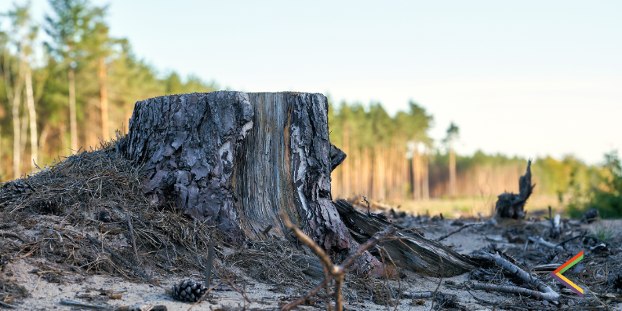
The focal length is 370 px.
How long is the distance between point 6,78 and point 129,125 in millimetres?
31073

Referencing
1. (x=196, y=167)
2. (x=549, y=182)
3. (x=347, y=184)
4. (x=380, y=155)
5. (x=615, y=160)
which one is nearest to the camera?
(x=196, y=167)

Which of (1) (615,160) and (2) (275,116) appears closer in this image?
(2) (275,116)

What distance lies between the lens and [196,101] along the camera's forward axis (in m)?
3.70

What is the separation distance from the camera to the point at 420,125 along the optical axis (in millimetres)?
52611

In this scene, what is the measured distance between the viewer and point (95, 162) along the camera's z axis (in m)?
4.05

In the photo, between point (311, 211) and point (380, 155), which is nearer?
point (311, 211)

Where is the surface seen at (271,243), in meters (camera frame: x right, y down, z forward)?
(-0.37, 0.83, 3.57)

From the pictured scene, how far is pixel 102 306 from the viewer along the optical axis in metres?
2.26

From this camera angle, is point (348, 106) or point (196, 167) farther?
point (348, 106)

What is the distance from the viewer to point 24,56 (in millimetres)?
24338

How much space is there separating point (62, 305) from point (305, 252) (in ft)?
6.56

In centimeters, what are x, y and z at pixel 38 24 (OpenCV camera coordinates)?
(-1797, -860, 2456)

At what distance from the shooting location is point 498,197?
25.6 feet

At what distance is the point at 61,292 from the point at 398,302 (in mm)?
2394

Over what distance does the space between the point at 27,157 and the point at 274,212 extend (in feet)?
115

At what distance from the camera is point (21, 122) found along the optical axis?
97.6 feet

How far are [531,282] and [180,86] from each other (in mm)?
40008

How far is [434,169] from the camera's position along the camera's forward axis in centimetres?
7490

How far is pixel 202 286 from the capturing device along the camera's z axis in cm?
261

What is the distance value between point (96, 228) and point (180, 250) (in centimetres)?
71

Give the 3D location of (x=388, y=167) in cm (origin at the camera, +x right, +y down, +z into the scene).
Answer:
(1158, 181, 5573)

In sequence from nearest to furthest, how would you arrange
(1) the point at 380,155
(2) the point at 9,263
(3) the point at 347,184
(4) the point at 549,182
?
(2) the point at 9,263, (3) the point at 347,184, (1) the point at 380,155, (4) the point at 549,182
